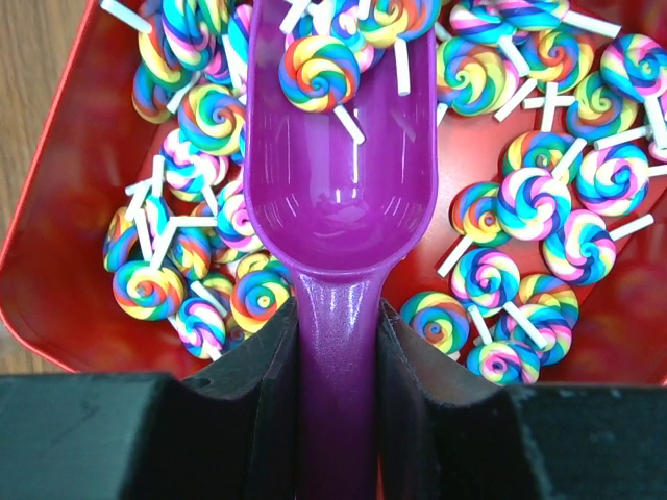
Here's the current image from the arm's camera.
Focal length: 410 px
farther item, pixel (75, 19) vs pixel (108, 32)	Pixel (75, 19).
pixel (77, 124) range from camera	12 centimeters.
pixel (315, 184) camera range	15 centimeters.
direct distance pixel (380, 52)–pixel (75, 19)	13 centimeters.
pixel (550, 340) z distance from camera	15 centimeters.
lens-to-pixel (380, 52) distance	14 centimeters.
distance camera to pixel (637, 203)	15 centimeters.
